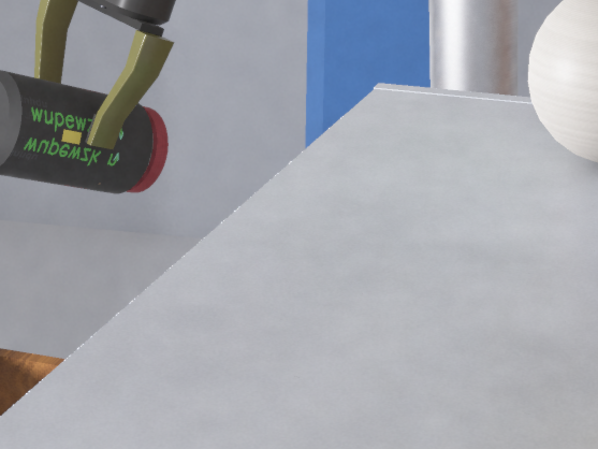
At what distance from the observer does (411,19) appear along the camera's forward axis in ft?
8.824

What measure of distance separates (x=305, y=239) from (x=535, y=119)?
0.169 metres

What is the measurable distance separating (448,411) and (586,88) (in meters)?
0.188

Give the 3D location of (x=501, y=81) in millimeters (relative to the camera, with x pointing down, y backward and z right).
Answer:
(-89, -893, 126)

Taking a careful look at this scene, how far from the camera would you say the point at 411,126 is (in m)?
0.571

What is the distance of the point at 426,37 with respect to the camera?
271.1 centimetres

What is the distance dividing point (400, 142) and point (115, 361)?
215 millimetres

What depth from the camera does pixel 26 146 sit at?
0.987 m

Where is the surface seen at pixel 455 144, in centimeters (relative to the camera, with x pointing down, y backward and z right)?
(-3.0, -54.8, 6.0)

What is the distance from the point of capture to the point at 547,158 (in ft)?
1.749

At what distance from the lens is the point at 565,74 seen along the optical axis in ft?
1.631

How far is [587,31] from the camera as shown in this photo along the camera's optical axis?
49.3 cm

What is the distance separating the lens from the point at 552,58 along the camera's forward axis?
502 mm
